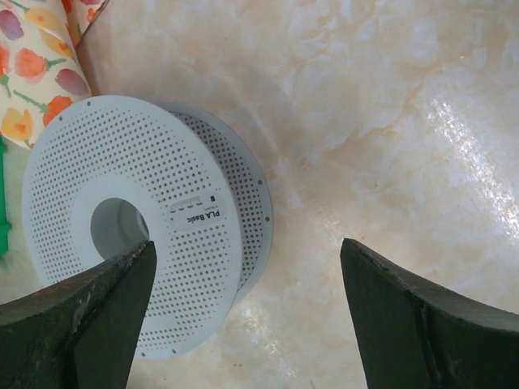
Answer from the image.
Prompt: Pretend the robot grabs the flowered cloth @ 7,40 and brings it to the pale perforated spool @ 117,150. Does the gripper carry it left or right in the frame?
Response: right

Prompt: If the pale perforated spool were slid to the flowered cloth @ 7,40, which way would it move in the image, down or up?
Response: up

